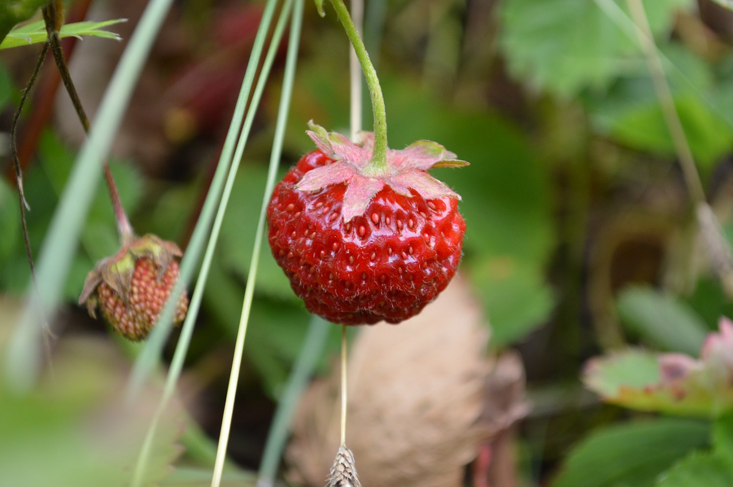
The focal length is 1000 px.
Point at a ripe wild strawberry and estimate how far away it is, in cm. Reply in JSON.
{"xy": [366, 230], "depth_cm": 7.6}
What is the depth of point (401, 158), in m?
0.08
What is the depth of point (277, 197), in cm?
7.9
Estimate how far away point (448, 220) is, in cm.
7.8
